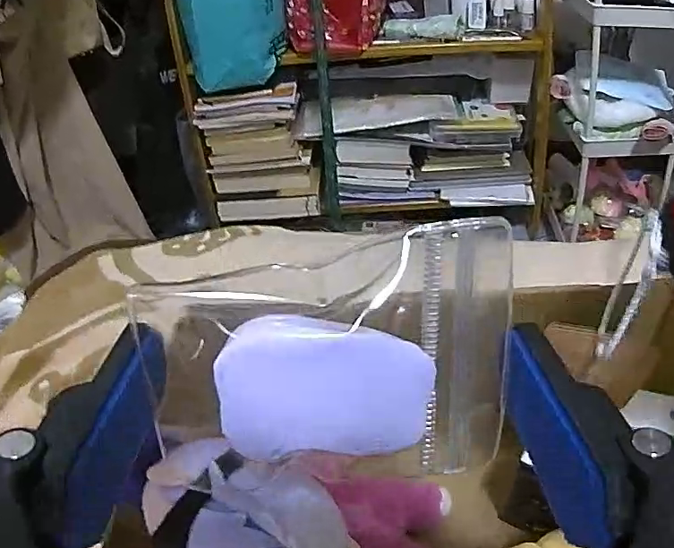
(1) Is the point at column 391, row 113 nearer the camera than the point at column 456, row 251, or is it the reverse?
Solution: the point at column 456, row 251
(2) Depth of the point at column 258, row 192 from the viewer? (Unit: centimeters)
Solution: approximately 107.4cm
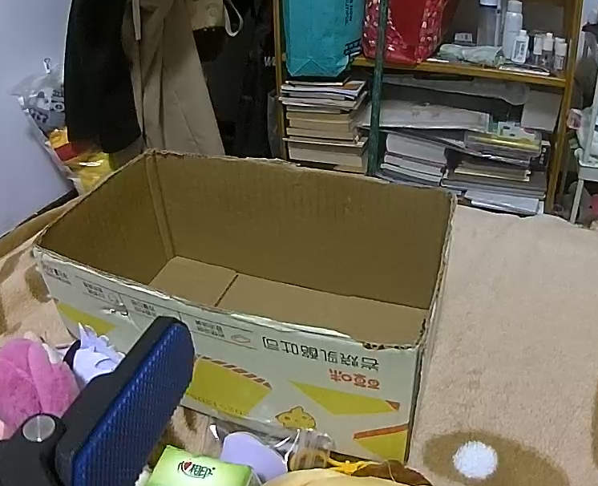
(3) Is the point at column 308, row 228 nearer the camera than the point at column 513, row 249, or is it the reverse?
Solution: the point at column 308, row 228
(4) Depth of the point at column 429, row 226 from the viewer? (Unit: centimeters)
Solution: approximately 32.8cm
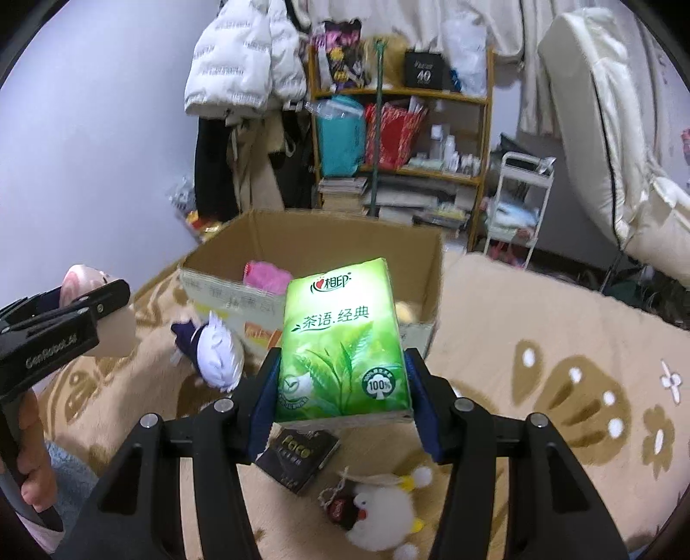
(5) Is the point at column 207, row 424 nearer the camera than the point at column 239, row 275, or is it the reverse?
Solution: the point at column 207, row 424
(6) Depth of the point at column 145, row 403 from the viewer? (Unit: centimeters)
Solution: approximately 22.2cm
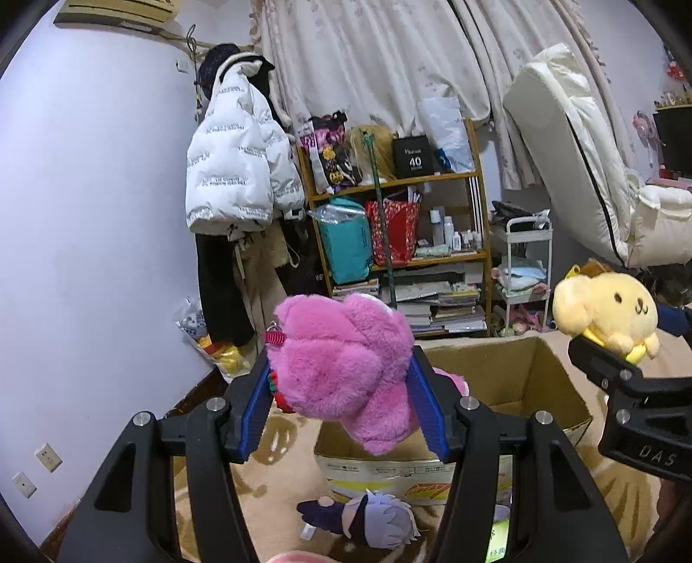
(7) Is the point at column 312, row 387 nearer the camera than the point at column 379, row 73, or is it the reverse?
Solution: the point at column 312, row 387
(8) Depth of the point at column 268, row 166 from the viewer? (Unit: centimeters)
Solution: approximately 79.9cm
